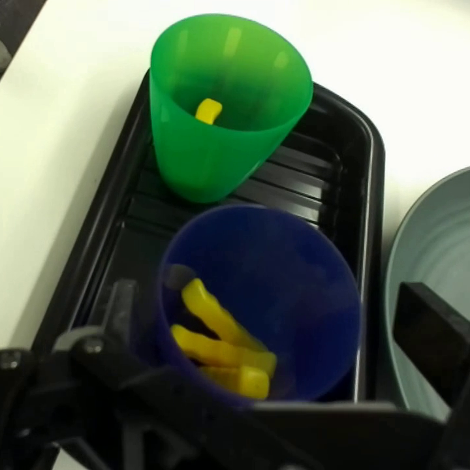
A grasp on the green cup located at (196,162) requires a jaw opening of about 3 inches.
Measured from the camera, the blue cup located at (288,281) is 8 inches away.
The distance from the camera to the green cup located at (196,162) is 9 inches.
